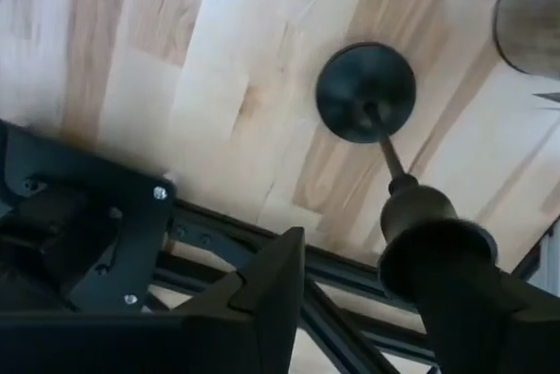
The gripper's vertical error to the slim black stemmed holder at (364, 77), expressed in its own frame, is 4.4 cm up.
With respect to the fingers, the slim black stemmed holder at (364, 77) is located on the right.
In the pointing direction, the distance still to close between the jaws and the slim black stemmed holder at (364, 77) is 14.1 cm.
